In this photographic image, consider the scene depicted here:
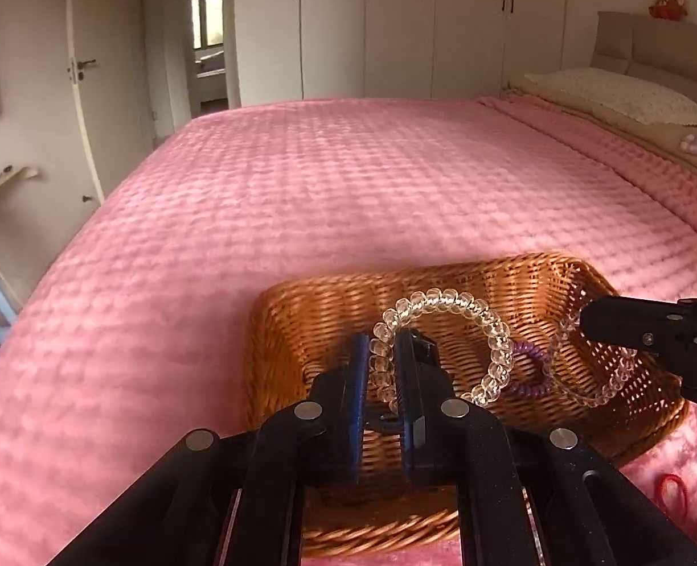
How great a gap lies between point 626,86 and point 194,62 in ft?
13.75

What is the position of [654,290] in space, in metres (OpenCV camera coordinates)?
(0.379, 0.019, 0.315)

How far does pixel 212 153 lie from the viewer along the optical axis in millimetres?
706

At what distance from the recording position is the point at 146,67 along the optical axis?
272.2 centimetres

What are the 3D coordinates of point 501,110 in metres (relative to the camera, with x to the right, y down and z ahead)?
(0.537, -0.611, 1.046)

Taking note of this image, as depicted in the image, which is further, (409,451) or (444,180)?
(444,180)

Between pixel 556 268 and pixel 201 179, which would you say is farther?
pixel 201 179

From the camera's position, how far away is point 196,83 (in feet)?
11.12

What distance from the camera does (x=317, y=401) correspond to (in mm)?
91

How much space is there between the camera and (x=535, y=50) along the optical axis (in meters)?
1.66

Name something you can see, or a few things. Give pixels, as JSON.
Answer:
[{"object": "clear spiral coil hair tie", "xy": [441, 303]}]

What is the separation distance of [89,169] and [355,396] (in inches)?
89.20

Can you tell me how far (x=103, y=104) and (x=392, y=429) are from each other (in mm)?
2467

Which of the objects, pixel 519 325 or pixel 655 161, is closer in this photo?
pixel 519 325

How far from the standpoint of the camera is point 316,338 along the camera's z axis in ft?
0.91

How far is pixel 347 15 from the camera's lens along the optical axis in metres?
1.49

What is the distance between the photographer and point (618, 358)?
215 millimetres

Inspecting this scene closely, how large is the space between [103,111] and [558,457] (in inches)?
99.42
